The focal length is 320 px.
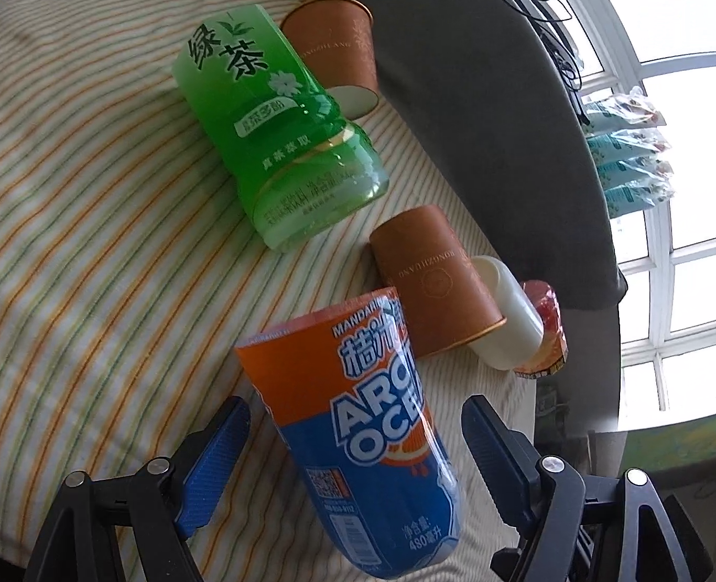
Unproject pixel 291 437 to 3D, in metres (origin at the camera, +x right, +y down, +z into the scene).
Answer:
(-0.022, 0.049, 0.098)

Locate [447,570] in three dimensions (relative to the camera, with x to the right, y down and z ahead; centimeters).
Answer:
(7.5, 23.0, 18.5)

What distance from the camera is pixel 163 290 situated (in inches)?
4.19

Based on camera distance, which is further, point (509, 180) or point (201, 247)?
point (509, 180)

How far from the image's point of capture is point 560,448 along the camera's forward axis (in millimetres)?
793

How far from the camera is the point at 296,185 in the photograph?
110mm

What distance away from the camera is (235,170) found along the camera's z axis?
11.9 centimetres

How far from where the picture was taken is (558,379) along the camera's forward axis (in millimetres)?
675

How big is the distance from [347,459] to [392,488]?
2.0cm

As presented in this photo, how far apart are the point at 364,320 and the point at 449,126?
0.35 m

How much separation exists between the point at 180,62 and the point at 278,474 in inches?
7.68

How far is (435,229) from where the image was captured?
0.589 feet

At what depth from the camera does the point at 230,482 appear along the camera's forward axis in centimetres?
10.3

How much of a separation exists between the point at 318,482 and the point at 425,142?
1.266ft

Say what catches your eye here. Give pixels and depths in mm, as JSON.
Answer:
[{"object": "blue-and-orange drink bottle", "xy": [364, 437], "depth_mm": 93}, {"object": "green tea bottle", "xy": [280, 138], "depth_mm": 107}]

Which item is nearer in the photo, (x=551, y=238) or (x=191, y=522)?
(x=191, y=522)

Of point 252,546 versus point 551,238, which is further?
point 551,238

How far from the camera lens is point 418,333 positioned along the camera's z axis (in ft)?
0.57
